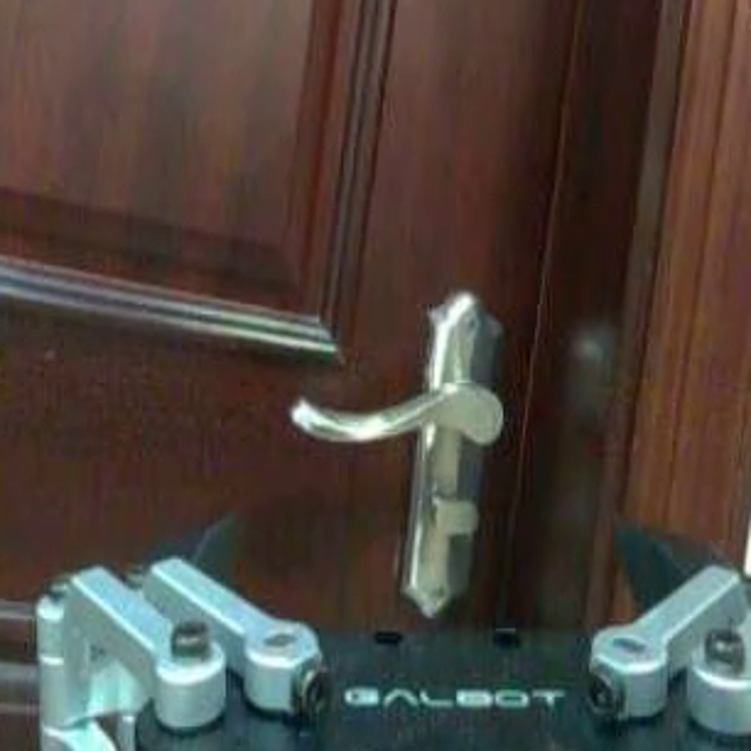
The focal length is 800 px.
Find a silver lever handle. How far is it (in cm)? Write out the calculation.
Pixel: (462, 406)
Edges: (293, 412), (501, 412)
Size in pixels = 501 − 293 = 208 px
True size ≈ 12.4 cm
Depth = focal length × true size ÷ size in pixels = 800 × 12.4 ÷ 208 = 47.7 cm
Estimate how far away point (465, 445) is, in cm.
48.5
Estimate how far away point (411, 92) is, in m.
0.489
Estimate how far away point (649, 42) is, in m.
0.437
